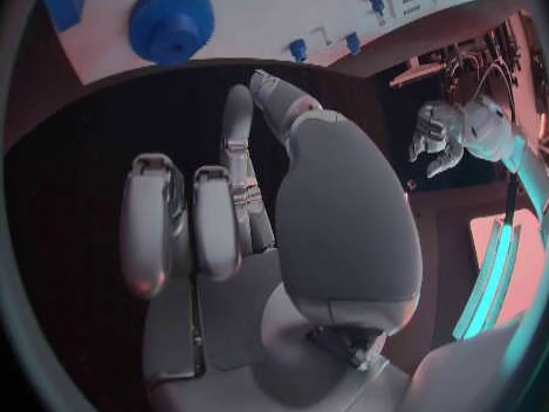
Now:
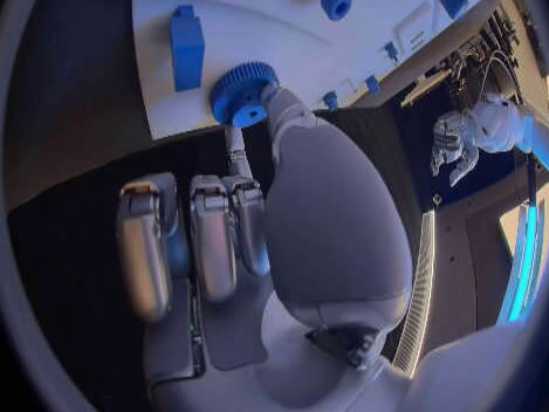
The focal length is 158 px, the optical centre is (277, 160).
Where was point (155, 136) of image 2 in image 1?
[84, 80]
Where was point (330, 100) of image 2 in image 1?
[298, 49]
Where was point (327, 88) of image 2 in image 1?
[293, 34]
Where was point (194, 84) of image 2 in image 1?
[73, 18]
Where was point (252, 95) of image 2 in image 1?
[173, 22]
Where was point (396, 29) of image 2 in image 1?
out of view
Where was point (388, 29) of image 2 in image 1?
out of view
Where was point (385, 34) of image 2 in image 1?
out of view
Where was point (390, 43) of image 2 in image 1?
out of view
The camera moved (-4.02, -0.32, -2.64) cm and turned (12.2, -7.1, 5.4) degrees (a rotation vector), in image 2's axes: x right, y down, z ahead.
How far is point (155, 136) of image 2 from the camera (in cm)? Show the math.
Match in image 1: (84, 80)
Lens distortion: too large to triangulate
Depth ≈ 11.6 cm
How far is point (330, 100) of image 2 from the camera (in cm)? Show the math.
Match in image 1: (298, 49)
Lens distortion: too large to triangulate
Depth ≈ 22.4 cm
